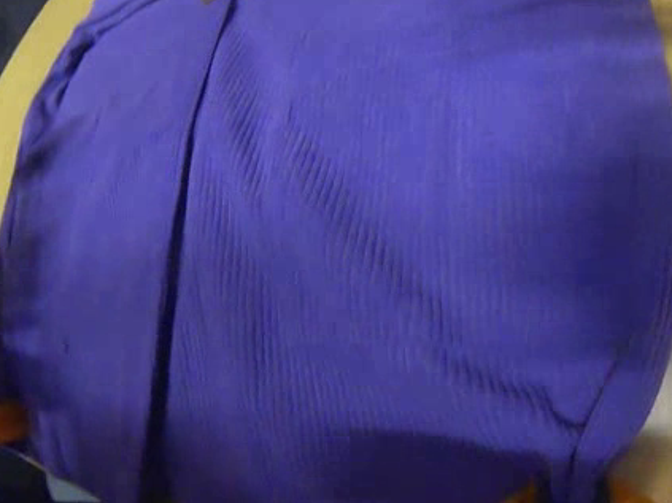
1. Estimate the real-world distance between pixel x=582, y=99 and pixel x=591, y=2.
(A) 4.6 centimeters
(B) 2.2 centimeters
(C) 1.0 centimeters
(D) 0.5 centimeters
A
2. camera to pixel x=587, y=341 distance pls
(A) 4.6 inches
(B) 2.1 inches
A
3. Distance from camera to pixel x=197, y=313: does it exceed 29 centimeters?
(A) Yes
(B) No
B
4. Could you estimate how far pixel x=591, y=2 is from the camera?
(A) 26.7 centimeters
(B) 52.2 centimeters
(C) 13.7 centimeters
C
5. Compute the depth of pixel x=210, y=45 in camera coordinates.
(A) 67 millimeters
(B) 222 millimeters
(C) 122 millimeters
B
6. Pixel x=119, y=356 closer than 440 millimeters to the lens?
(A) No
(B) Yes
B
